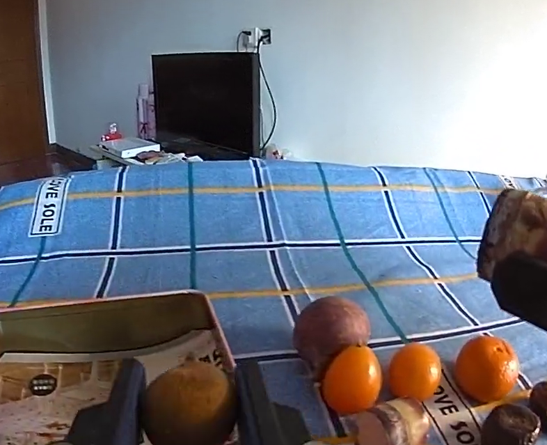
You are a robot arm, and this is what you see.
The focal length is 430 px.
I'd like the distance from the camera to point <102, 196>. I'd estimate 17 in.
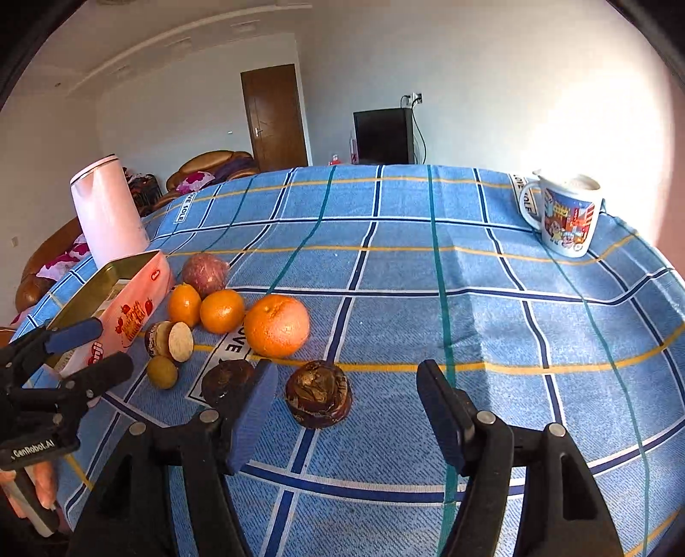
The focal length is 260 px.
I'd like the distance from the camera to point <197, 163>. I'd estimate 118 in.
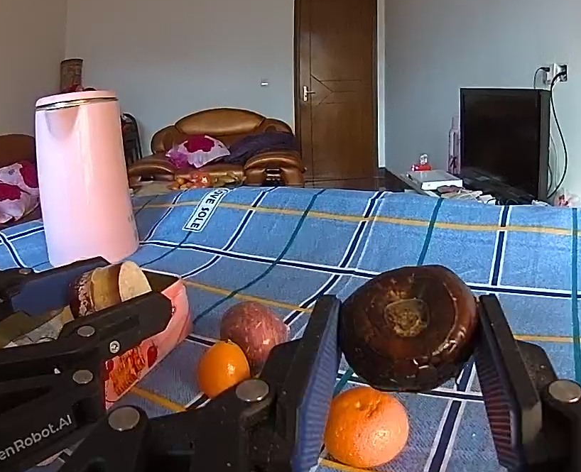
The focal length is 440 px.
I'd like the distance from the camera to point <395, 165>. I'd estimate 165 in.
